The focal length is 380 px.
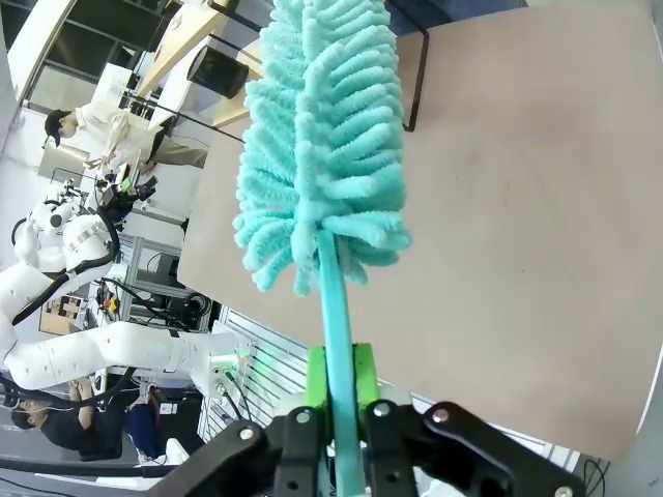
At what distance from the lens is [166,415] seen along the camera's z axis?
6.563ft

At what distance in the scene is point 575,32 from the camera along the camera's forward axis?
37.5 cm

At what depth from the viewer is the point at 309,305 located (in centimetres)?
64.8

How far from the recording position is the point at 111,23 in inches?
181.27

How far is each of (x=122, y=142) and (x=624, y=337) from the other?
2653 millimetres

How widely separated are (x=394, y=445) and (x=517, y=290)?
0.361m

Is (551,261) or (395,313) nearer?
(551,261)

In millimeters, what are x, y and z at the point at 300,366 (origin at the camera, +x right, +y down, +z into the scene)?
(-73, 256, 838)

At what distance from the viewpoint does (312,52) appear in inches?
6.50

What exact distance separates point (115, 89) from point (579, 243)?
210.60 inches

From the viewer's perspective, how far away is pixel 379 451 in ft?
0.321

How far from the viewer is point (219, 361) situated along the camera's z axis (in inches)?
37.93

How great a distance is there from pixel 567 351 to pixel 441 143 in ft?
1.096

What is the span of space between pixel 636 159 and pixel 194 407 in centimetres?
244.1

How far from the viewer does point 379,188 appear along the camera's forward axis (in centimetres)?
15.6

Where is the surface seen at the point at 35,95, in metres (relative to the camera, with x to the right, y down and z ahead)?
(-4.713, -2.538, 4.196)

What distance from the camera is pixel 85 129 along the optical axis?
2.030m

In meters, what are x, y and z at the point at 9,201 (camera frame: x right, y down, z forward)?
(-4.921, -0.826, 4.137)

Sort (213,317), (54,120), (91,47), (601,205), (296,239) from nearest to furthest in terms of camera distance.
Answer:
(296,239)
(601,205)
(54,120)
(213,317)
(91,47)

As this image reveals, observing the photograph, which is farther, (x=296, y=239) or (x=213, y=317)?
(x=213, y=317)

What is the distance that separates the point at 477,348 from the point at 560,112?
1.039 ft

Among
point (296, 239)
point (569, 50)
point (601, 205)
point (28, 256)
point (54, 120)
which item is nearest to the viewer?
point (296, 239)
